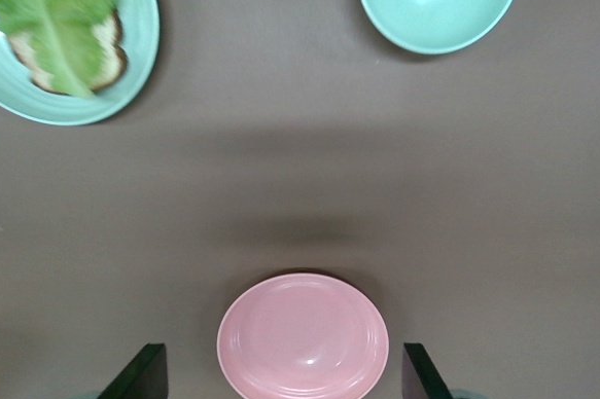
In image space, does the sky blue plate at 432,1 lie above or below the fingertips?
Above.

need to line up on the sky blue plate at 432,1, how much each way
0.120 m right, 0.226 m up.

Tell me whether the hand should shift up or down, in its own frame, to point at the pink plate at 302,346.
Down.

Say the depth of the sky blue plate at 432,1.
Roughly 0.359 m.

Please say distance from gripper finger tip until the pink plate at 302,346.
Roughly 0.336 m.

